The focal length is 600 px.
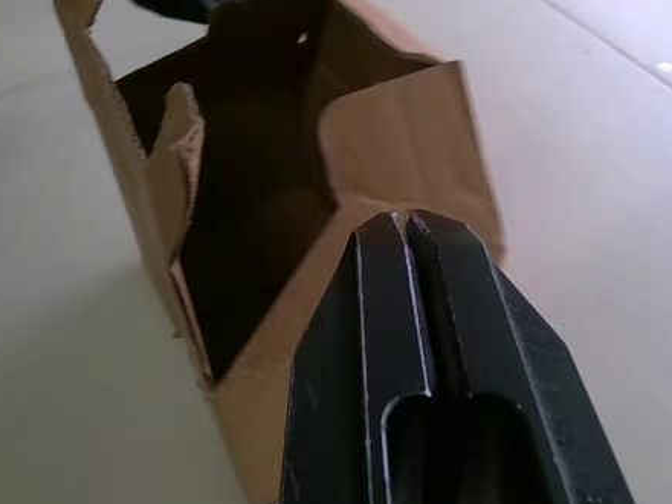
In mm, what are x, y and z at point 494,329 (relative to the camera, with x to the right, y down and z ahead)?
(17, 8, 66)

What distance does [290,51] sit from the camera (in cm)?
15.7

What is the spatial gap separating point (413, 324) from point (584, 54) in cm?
24.5

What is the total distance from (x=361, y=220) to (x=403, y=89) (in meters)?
0.027

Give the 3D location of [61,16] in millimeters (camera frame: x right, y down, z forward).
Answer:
(-64, -55, 137)

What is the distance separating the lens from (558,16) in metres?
0.285

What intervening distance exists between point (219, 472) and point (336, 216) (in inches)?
3.51

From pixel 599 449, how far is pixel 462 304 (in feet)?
0.065

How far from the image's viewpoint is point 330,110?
107 millimetres

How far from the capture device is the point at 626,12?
28.1 centimetres

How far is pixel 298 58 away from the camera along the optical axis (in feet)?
0.525

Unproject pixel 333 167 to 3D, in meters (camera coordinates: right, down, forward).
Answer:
(-0.001, -0.015, 0.108)

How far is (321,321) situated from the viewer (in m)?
0.070

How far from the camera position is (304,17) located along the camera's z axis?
14.9 centimetres

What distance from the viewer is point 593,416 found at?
0.061m

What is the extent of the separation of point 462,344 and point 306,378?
17 millimetres

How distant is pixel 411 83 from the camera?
0.112 meters
